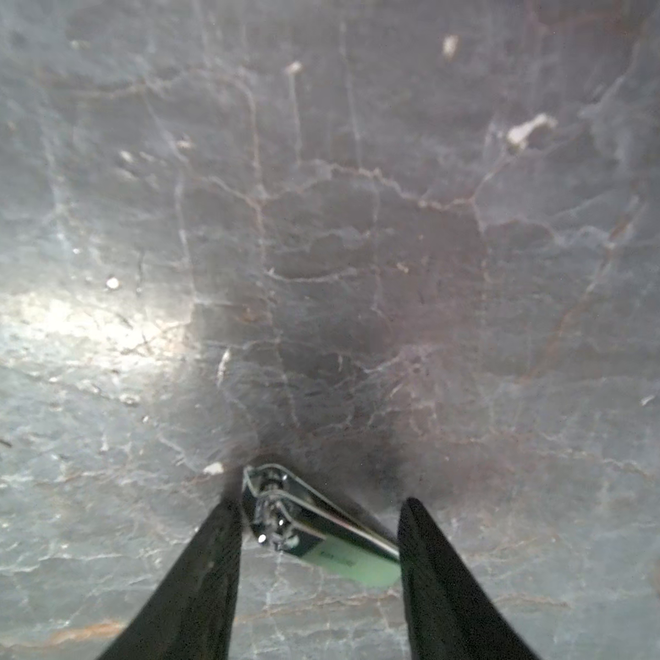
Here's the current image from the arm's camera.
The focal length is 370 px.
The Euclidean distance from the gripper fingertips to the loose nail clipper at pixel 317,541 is 3mm.
